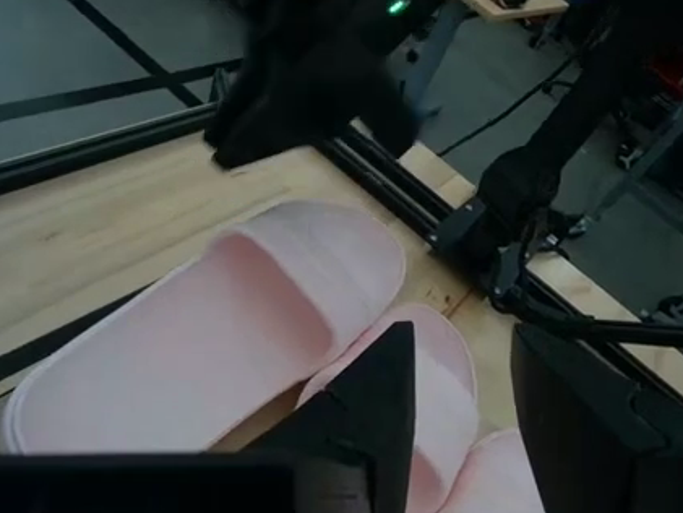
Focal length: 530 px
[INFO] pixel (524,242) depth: 635 millimeters
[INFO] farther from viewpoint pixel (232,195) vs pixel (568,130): pixel (232,195)
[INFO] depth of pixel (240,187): 667 millimeters
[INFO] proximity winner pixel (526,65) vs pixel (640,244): pixel (640,244)
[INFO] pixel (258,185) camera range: 679 millimeters
